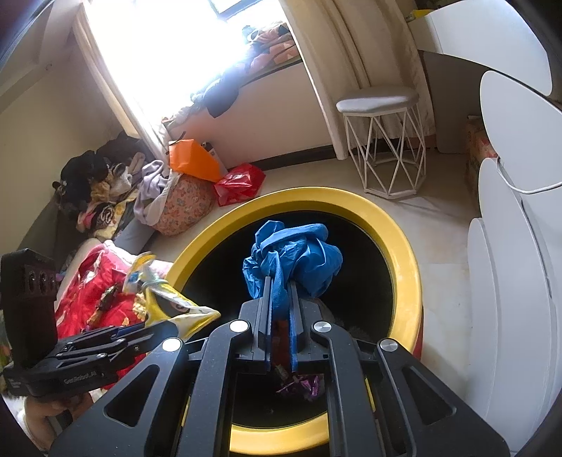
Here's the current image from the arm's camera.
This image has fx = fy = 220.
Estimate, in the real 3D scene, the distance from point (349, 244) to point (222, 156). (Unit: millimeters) about 1584 millimetres
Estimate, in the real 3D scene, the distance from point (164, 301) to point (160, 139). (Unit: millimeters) about 1862 millimetres
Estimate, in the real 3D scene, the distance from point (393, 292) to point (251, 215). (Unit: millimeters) about 190 millimetres
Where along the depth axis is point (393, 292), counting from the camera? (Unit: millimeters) about 137 millimetres
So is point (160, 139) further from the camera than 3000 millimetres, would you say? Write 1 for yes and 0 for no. 0
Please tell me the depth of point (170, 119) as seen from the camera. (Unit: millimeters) about 1507 millimetres
